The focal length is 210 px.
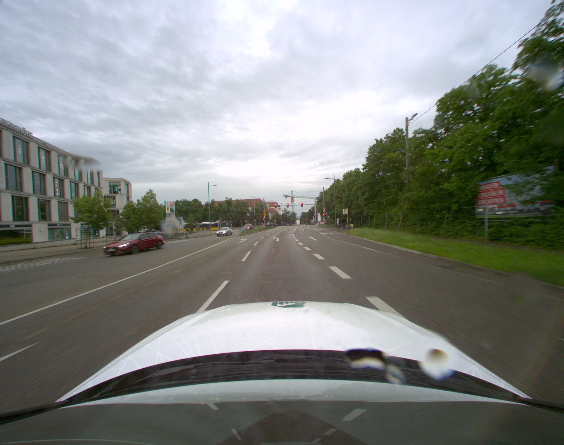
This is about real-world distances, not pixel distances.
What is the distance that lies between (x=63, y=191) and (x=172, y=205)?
1094 inches

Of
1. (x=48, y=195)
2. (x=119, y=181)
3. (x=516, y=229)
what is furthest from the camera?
(x=119, y=181)

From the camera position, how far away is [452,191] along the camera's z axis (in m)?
14.3

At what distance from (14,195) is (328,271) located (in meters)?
42.9

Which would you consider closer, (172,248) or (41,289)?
(41,289)

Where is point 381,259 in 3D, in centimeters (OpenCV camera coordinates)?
(364, 145, 807)

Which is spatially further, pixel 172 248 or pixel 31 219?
pixel 31 219

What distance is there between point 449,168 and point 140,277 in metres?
18.6

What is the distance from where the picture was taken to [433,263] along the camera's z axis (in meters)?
7.28

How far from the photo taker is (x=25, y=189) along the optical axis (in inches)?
1155

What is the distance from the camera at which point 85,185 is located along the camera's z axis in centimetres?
4373

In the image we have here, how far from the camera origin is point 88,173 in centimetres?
4576

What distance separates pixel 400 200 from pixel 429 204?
5034 mm

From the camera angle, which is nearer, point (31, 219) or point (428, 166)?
point (428, 166)

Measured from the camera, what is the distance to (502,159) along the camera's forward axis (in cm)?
1075

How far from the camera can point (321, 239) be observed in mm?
17404

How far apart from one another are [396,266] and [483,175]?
10820 mm

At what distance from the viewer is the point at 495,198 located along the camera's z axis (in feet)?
39.5

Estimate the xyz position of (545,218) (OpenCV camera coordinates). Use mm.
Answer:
(11614, -136, 9453)

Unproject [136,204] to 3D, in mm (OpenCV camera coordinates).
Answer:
(-18272, -2051, 25794)

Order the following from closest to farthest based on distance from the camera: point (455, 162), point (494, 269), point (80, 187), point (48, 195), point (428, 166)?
point (494, 269)
point (455, 162)
point (428, 166)
point (48, 195)
point (80, 187)

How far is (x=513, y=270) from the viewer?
5225mm

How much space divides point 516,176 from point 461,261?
8.40 metres
